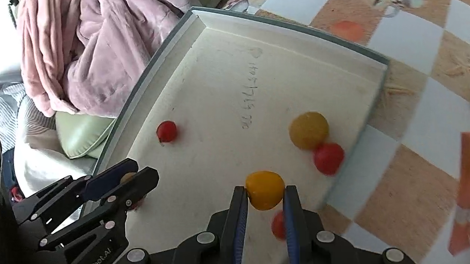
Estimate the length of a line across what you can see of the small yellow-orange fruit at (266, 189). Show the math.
True size ~ 2.1 cm
Endpoints: (260, 171), (272, 208)
Apparent size = sqrt((272 - 260)**2 + (208 - 171)**2) = 39 px
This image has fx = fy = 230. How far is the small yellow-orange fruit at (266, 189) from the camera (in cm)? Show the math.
Depth = focal length * true size / apparent size = 230 * 2.1 / 39 = 12.4 cm
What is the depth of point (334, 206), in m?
0.154
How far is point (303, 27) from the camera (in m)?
0.163
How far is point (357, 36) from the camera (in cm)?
18.6
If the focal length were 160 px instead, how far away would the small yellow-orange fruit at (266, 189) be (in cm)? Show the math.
Depth = focal length * true size / apparent size = 160 * 2.1 / 39 = 8.6 cm
